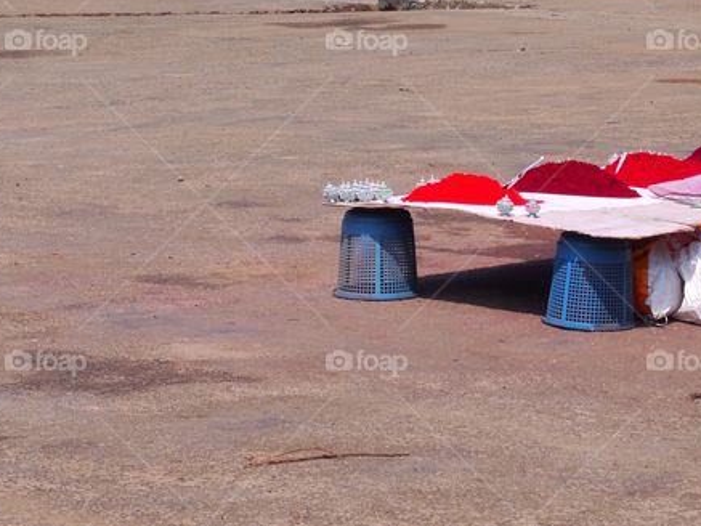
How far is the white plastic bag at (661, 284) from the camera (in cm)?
853.1
